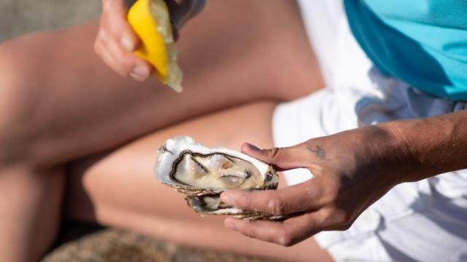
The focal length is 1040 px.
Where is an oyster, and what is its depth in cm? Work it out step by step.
Location: (211, 176)
Edge pixels: (157, 159), (282, 217)
Size in pixels = √((282 - 157)² + (217 - 159)²) = 138 px
Actual size ≈ 9.8 cm
Distance = focal length × actual size / size in pixels = 1040 × 9.8 / 138 = 73.9 cm
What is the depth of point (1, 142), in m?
0.861
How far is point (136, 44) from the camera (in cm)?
72.3
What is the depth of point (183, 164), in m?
0.750
